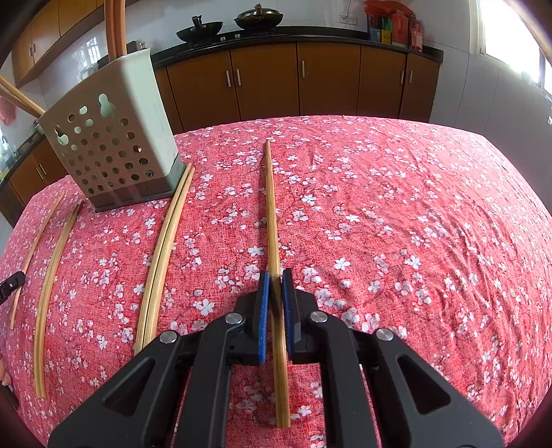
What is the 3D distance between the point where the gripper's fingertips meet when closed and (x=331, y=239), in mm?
50

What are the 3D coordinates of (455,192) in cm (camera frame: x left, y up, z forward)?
(-20.2, 3.6, 17.4)

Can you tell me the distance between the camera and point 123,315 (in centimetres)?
11.5

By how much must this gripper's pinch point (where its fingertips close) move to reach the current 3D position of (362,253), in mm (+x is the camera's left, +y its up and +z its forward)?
(-59, 16, 8)

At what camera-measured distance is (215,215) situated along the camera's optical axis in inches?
6.74

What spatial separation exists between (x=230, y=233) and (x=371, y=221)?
11.0 centimetres

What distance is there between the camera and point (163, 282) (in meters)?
0.131

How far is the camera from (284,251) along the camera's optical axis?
0.145 m

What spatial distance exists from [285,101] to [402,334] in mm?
1345

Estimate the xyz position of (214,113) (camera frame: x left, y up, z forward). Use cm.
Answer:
(37.5, 68.2, 114.7)

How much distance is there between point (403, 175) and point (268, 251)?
0.542ft

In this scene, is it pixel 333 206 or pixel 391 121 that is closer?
pixel 333 206

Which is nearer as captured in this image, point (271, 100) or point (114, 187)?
point (114, 187)

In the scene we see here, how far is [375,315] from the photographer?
0.358 feet

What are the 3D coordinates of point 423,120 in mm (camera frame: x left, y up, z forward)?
(-1235, 869, 1303)

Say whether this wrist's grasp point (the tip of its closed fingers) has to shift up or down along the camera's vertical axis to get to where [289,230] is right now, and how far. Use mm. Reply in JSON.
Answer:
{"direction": "up", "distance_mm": 32}

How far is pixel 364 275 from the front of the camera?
12.7 cm

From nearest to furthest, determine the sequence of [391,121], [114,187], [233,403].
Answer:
[233,403]
[114,187]
[391,121]

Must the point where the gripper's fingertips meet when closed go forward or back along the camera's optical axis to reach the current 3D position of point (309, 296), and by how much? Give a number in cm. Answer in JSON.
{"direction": "back", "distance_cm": 3.6}

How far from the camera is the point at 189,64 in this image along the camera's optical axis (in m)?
0.876

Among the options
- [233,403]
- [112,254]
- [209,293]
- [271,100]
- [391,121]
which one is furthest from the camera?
[271,100]

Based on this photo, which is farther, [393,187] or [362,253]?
[393,187]

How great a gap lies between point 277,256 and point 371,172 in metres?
0.136

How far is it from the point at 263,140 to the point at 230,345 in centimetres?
23.5

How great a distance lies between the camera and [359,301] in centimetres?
11.5

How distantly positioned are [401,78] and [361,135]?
142.9 centimetres

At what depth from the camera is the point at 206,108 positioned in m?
1.111
